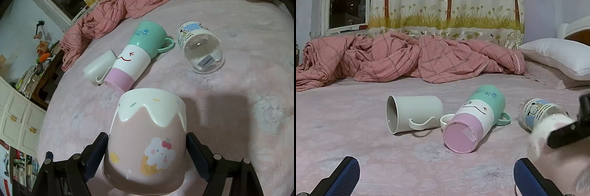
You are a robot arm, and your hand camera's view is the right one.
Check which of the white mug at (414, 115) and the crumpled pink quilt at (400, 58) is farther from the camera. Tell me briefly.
The crumpled pink quilt is farther.
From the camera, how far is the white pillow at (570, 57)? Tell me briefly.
It's roughly 73.0 centimeters from the lens.
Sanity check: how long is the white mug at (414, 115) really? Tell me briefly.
Roughly 12.9 centimeters at its longest.
